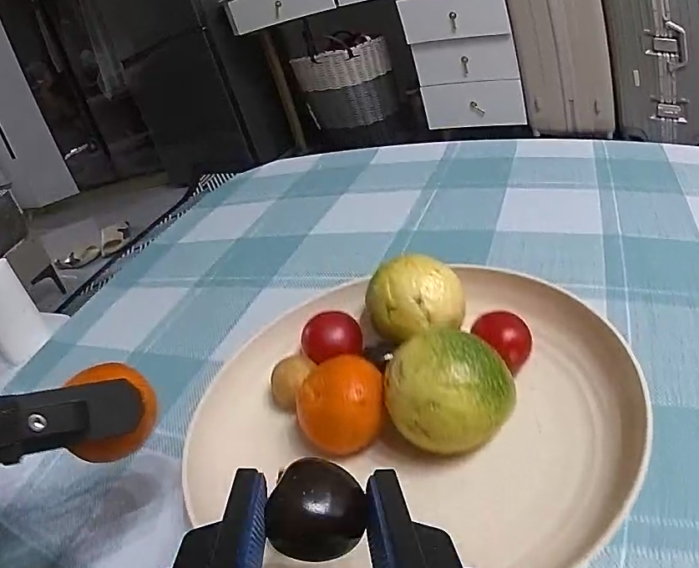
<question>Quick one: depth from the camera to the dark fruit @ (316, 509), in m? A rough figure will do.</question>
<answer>0.11</answer>
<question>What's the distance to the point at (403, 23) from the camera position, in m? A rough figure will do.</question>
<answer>1.77</answer>
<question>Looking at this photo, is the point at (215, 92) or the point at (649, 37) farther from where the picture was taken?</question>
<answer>point at (215, 92)</answer>
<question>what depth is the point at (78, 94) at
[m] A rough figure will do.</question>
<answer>2.74</answer>
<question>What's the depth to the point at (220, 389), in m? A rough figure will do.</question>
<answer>0.25</answer>
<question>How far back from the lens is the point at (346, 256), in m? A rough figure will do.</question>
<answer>0.39</answer>
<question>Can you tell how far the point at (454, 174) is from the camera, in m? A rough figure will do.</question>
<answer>0.48</answer>
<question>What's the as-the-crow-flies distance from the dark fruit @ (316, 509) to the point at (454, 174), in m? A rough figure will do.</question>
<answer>0.41</answer>
